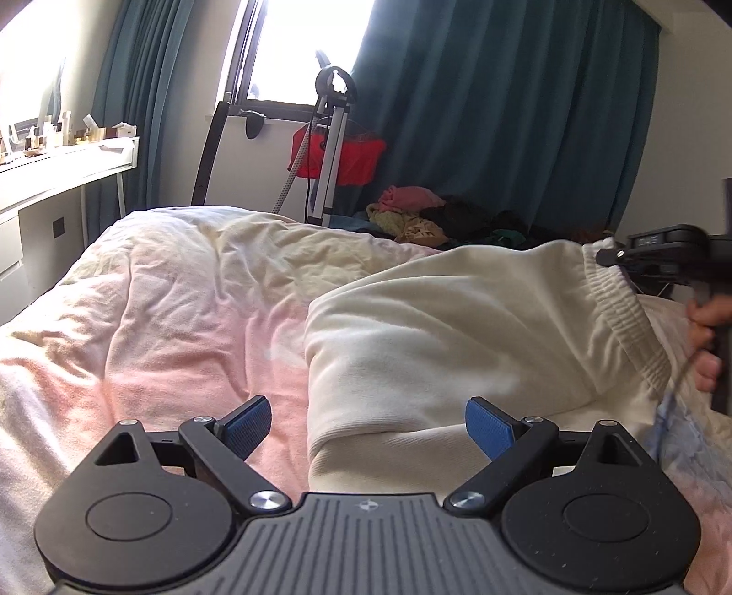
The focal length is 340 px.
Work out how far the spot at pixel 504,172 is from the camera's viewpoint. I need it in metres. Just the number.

1.55

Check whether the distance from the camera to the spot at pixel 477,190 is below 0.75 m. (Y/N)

N

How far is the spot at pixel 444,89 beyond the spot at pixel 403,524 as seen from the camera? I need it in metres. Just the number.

1.29

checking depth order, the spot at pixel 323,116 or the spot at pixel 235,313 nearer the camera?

spot at pixel 235,313

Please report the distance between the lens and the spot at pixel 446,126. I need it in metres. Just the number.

1.43

